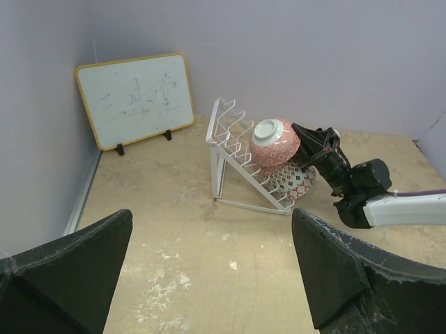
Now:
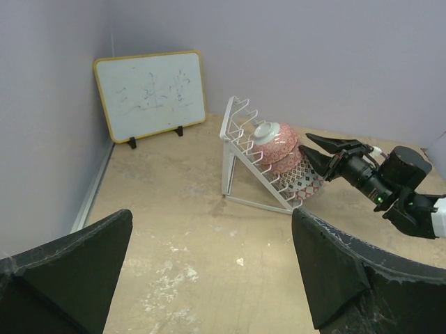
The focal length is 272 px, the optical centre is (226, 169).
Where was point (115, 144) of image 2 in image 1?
[102, 152]
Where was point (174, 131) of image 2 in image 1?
[162, 135]
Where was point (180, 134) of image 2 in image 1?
[169, 138]
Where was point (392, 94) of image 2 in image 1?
[381, 88]
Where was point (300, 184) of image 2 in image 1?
[290, 183]
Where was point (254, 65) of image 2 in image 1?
[240, 65]
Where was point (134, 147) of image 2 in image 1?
[121, 153]
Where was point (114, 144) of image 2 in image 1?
[101, 152]
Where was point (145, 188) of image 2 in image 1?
[135, 196]
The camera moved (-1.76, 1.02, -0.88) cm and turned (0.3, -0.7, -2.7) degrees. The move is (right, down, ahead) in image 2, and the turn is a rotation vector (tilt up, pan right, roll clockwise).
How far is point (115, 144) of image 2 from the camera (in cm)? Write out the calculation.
In image 1: (102, 152)
Lens distortion: small
Without the rotation = (102, 152) rotated by (-0.3, 0.7, 2.7) degrees = (107, 148)
Disparity in x = 107 - 115 = -8 px, too small to triangulate
Depth ~ 74.6 cm
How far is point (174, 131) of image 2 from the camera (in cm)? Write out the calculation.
In image 1: (162, 135)
Lens distortion: small
Without the rotation = (162, 135) rotated by (-0.3, 0.7, 2.7) degrees = (167, 134)
Disparity in x = 167 - 174 = -7 px, too small to triangulate
Depth ~ 82.6 cm
